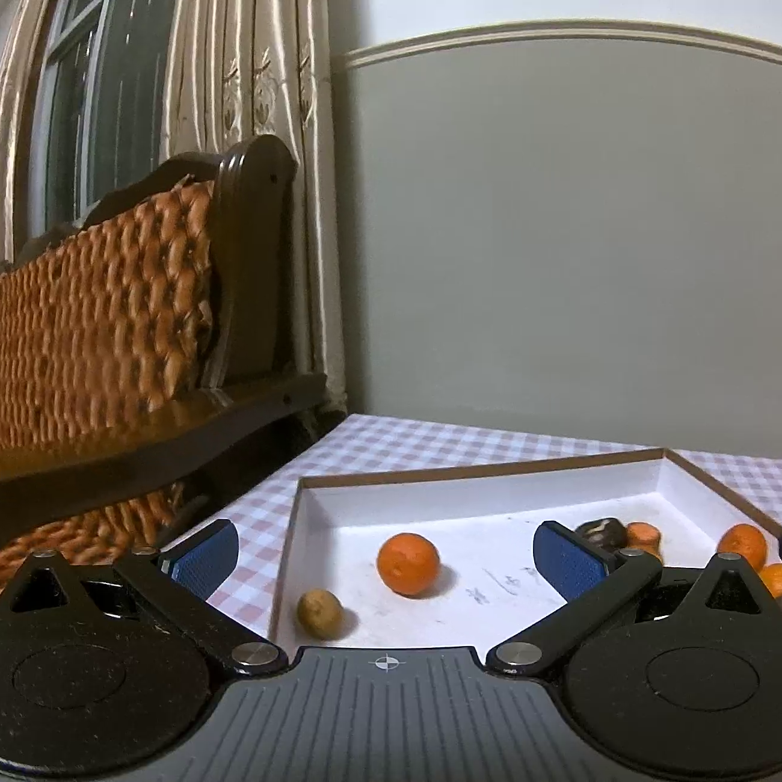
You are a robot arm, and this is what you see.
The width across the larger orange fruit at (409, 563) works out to 4 centimeters.
